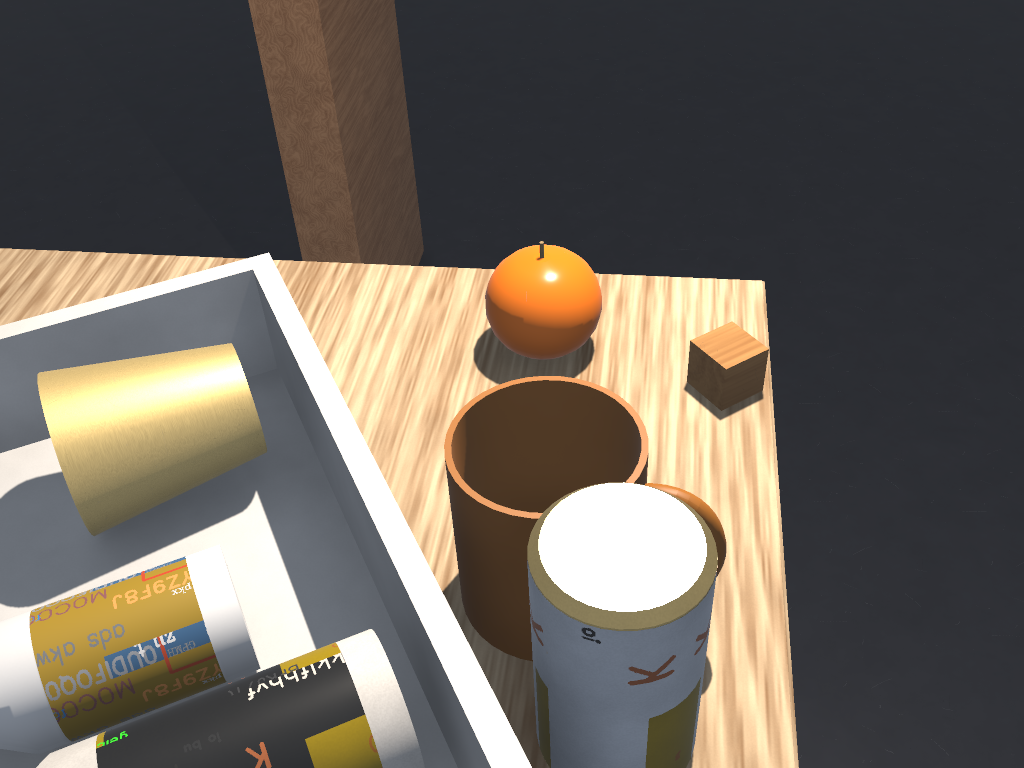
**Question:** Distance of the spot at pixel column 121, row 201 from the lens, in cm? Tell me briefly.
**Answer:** Estimated at 250.1 cm.

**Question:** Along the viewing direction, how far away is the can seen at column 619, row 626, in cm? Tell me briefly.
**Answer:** 34.4 cm from the camera.

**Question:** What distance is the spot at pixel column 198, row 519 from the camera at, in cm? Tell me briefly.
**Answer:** It's about 54.5 cm away.

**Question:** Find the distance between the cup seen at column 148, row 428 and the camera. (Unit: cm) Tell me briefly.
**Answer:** Its depth is about 50.1 cm.

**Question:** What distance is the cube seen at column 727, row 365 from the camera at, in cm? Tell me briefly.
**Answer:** 57.6 cm.

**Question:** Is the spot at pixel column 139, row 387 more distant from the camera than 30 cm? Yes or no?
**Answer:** yes

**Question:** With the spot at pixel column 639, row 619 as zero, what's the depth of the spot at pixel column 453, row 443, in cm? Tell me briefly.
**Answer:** By about 10.7 cm.

